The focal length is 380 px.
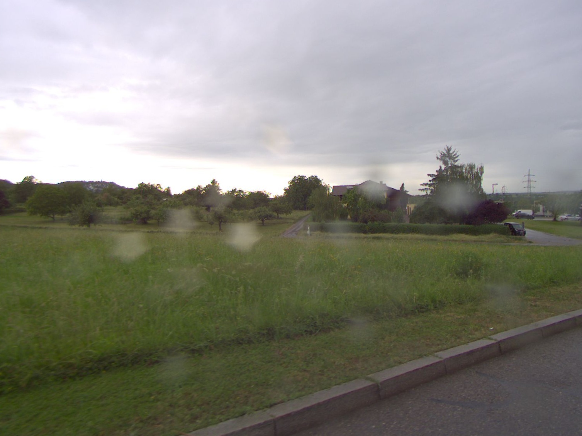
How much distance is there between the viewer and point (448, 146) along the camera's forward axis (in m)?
65.0

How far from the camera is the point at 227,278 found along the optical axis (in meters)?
5.63

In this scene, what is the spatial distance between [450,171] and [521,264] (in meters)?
59.8

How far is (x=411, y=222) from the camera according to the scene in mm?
62241

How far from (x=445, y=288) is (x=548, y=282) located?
2.92 metres

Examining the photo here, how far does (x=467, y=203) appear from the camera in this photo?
6287cm

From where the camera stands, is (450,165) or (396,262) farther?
(450,165)

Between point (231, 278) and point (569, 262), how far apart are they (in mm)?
8653

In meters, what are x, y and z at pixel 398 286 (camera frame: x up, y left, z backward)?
(-1.11, -1.81, -6.49)

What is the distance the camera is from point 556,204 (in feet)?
260

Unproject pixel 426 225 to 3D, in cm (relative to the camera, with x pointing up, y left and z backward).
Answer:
(-119, -2182, -6178)

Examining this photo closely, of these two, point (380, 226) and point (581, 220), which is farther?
point (581, 220)

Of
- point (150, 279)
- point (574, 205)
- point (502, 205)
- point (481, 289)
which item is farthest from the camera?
point (574, 205)

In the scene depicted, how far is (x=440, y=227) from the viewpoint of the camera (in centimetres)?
6137

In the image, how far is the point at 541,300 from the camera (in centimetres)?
616

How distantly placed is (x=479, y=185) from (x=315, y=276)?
71.0m

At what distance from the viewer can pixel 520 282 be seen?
7.27 meters

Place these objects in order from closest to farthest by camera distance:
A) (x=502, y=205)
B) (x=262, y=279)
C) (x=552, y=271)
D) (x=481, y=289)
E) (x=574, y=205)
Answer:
(x=262, y=279) → (x=481, y=289) → (x=552, y=271) → (x=502, y=205) → (x=574, y=205)

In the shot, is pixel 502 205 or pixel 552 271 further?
pixel 502 205

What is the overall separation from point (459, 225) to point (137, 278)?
204 feet

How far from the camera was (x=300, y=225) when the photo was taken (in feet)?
252

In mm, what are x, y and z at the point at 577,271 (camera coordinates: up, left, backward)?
(-1110, -6183, -8380)

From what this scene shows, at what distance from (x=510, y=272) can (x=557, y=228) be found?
225 feet
